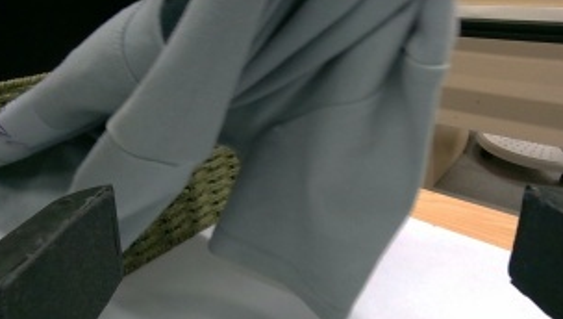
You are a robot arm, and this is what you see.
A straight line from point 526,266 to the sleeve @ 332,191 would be 117 mm long.
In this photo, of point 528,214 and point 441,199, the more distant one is point 441,199.
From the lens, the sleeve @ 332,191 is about 201 mm away.
